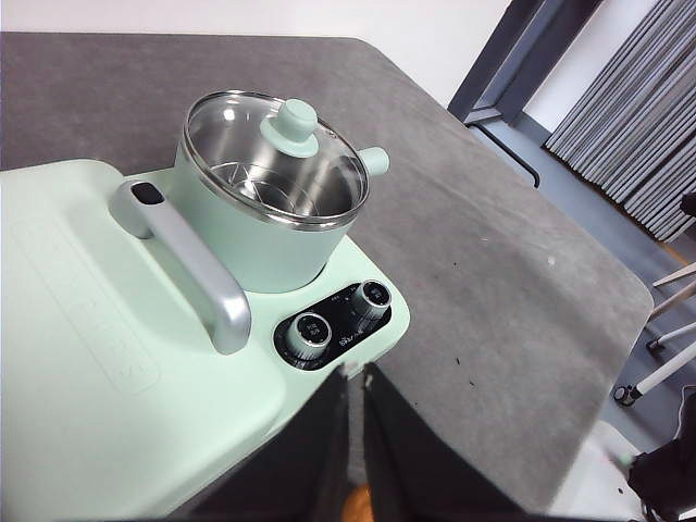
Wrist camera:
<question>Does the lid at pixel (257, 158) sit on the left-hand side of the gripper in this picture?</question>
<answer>Yes</answer>
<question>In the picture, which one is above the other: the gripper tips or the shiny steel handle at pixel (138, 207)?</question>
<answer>The shiny steel handle at pixel (138, 207)</answer>
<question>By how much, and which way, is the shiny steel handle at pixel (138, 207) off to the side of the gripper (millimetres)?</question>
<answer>Left: 146mm</answer>
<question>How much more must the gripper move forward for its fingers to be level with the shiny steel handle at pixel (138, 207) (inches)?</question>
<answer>Approx. 8.6in</answer>
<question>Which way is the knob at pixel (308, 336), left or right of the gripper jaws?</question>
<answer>Left</answer>
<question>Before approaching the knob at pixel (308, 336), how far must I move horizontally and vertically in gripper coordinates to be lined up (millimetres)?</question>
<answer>Left: 38mm, then down: 117mm</answer>
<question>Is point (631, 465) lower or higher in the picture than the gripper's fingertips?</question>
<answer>Lower</answer>
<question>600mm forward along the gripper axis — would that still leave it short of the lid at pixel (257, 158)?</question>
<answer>No</answer>
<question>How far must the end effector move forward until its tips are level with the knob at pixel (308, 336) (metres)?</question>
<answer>Approx. 0.233m</answer>
